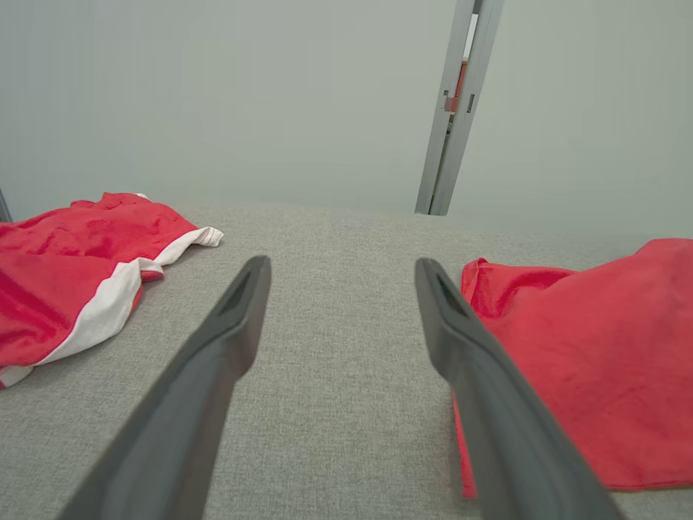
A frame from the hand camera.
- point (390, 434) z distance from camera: 218 mm
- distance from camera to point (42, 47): 629 mm
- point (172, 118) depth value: 705 mm
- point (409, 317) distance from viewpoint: 299 mm
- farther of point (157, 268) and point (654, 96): point (654, 96)
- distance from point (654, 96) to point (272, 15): 751 mm
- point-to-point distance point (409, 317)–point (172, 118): 665 mm
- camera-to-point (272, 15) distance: 618 mm
